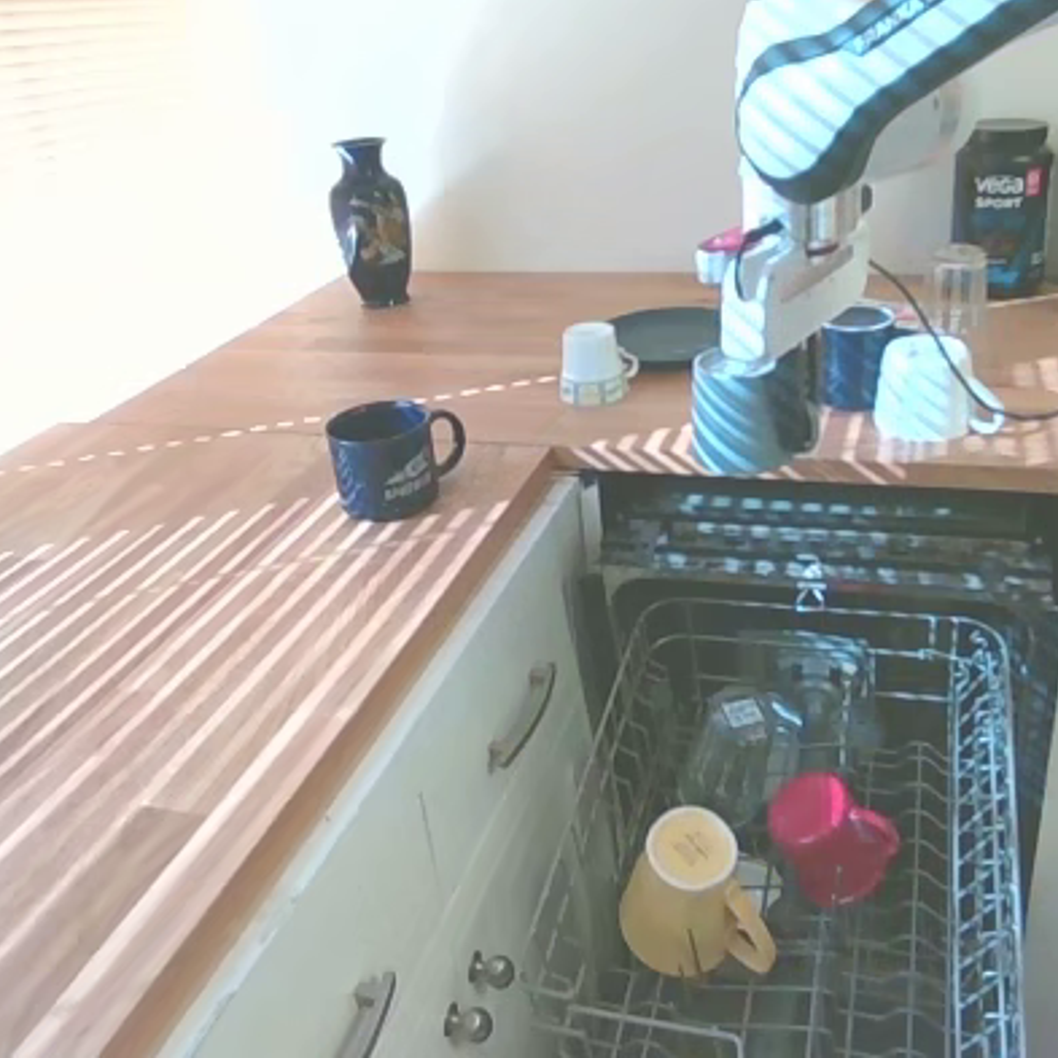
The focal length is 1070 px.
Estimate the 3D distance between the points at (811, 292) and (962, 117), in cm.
17.6
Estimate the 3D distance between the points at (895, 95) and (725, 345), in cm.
23.3
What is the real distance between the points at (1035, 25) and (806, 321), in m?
0.303
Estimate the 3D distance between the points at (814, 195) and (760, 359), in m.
0.147
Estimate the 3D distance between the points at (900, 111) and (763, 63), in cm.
9.5
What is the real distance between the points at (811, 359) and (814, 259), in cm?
9.2
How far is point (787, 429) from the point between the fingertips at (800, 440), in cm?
1.8
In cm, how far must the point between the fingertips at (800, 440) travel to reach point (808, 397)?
4.4
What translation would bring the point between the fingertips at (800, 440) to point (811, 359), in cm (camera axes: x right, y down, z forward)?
0.3, -6.5, -3.1
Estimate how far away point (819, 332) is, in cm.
85.7
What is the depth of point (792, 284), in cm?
79.1
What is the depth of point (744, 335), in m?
0.760
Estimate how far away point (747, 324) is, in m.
0.757
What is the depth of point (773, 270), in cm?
75.6
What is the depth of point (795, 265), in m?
0.784
